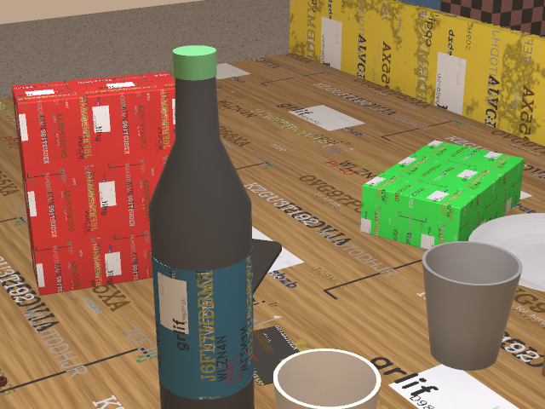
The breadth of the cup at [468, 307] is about 7.2 centimetres.
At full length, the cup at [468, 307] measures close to 11.6 centimetres.
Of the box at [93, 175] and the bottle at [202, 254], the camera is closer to the bottle.
